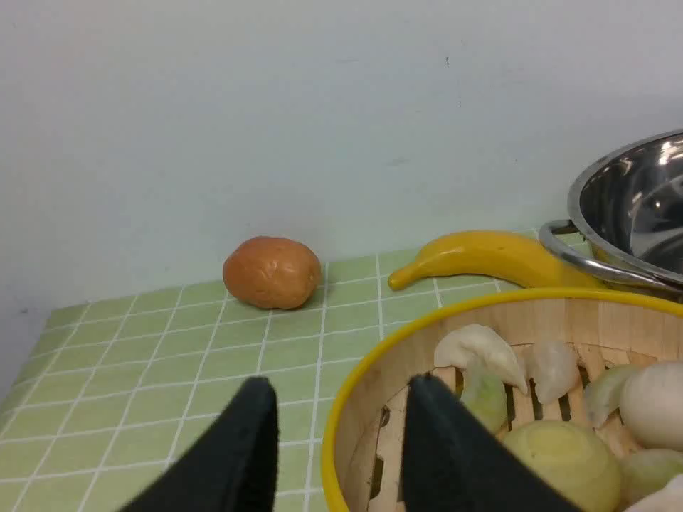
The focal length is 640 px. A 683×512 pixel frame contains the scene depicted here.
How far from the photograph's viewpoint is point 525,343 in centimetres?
41.8

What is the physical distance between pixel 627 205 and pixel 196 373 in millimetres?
360

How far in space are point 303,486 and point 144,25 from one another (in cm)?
36.8

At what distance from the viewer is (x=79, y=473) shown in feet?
1.35

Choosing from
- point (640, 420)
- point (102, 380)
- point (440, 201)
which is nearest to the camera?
point (640, 420)

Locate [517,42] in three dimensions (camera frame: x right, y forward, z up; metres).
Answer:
(0.139, 0.516, 0.169)

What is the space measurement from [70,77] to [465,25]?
32.1 centimetres

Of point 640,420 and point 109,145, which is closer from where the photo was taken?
point 640,420

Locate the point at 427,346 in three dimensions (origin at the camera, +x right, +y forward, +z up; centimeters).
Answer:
(5.4, 40.5, -5.7)

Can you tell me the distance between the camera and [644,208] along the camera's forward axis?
522mm

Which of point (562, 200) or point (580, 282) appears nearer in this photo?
point (580, 282)

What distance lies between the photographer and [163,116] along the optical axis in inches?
21.31

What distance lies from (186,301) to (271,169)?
147 mm

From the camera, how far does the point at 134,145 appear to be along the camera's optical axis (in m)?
0.55

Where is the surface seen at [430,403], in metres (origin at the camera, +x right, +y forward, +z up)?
(0.014, 0.102, -0.023)

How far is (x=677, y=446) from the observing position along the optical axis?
31.2 cm

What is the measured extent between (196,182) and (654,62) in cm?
39.3

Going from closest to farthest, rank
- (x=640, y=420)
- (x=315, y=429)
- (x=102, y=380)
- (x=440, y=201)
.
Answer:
(x=640, y=420), (x=315, y=429), (x=102, y=380), (x=440, y=201)

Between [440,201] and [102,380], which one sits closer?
[102,380]

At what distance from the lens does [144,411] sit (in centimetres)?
45.7

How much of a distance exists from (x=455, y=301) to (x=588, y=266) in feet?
0.46

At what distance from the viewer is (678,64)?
0.53 m

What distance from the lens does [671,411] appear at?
310 millimetres
